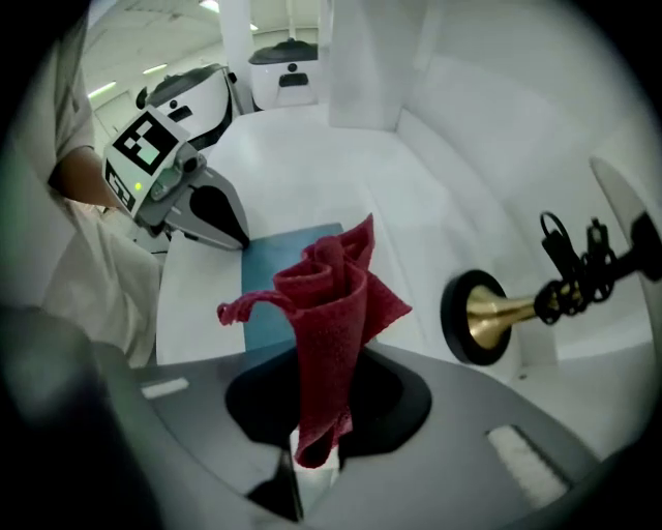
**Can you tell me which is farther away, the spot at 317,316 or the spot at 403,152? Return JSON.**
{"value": "spot at 403,152"}

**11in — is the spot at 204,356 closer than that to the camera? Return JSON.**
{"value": true}

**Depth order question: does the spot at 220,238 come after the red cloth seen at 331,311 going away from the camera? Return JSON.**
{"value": true}

